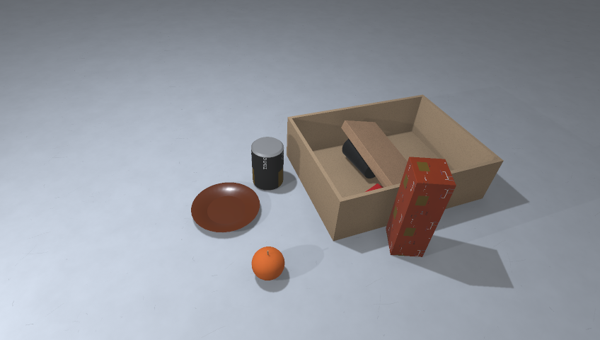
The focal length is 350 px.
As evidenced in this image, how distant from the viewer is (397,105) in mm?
965

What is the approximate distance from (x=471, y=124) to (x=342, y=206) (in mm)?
663

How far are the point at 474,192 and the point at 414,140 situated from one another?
251 millimetres

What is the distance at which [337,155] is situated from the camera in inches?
37.42

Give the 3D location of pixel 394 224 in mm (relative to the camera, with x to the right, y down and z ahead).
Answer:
(189, 109, 704)

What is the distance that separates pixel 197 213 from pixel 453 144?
648mm

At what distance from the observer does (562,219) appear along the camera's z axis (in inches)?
32.15

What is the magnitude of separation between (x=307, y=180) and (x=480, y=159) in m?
0.410

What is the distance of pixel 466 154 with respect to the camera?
2.840 ft

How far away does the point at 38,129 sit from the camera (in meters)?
0.977

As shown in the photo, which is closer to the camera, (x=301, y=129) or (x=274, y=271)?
(x=274, y=271)

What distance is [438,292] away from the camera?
66.3 centimetres

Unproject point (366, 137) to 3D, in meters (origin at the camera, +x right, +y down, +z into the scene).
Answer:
(0.164, -0.079, 0.865)

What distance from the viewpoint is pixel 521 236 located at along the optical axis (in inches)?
30.48

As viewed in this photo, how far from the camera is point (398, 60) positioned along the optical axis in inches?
56.53

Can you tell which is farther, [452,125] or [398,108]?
[398,108]

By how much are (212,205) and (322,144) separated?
34.0cm

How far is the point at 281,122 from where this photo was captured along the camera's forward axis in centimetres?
106.3

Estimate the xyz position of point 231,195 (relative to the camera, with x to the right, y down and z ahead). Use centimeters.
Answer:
(-15.8, 6.0, 81.8)

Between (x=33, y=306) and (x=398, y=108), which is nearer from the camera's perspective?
(x=33, y=306)

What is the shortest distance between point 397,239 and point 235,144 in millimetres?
506
